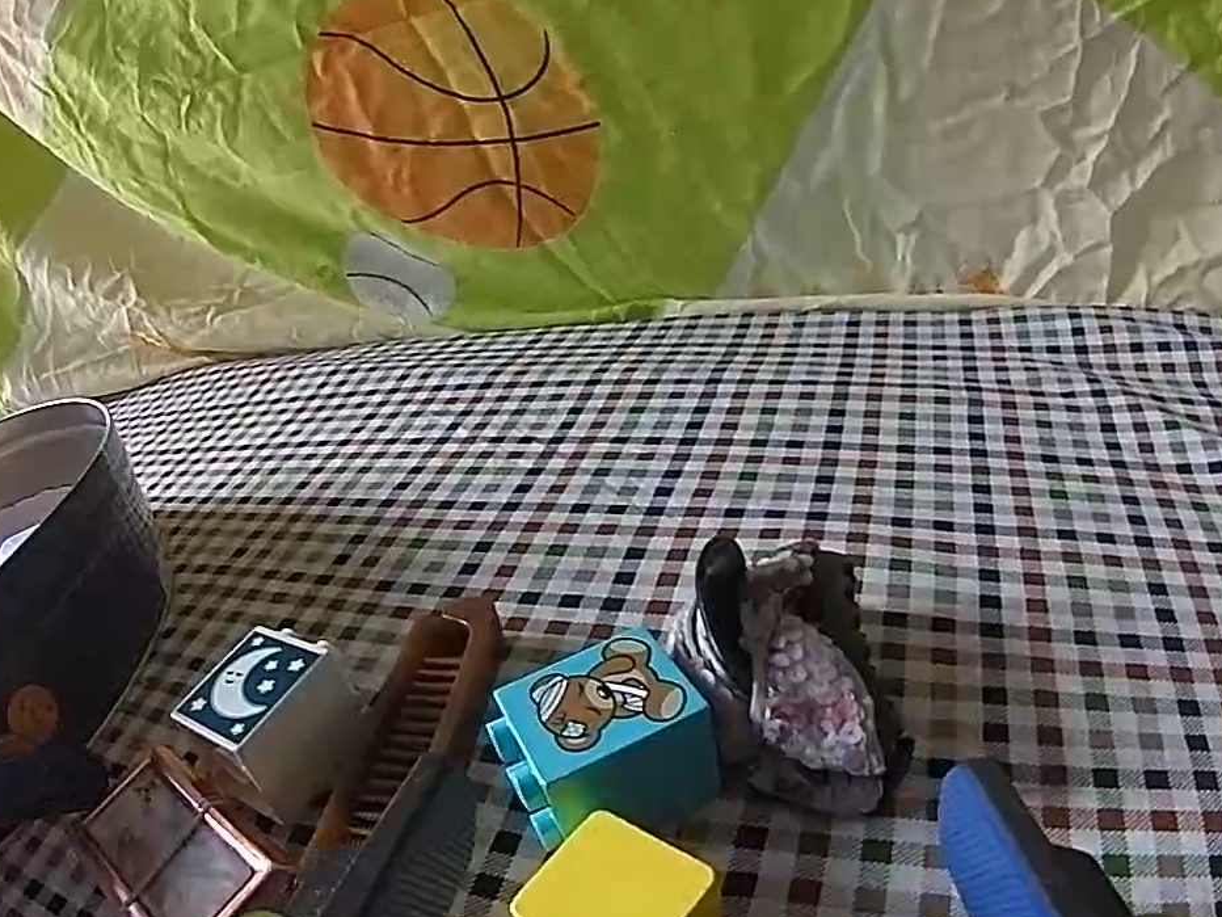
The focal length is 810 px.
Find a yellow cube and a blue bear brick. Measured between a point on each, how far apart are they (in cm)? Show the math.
Yellow cube: at (624, 915), depth ≈ 13.2 cm
Blue bear brick: at (610, 715), depth ≈ 16.3 cm
Gap across the image ≈ 3.1 cm
Depth gap = 16.3 − 13.2 = 3.1 cm
Straight-line distance = √(gap across the image² + depth gap²) = √(3.1² + 3.1²) = 4.4 cm
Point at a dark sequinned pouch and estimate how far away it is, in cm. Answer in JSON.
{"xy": [799, 689], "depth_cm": 16.5}
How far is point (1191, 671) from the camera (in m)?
0.190
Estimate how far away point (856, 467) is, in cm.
28.6
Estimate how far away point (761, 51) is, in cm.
31.4
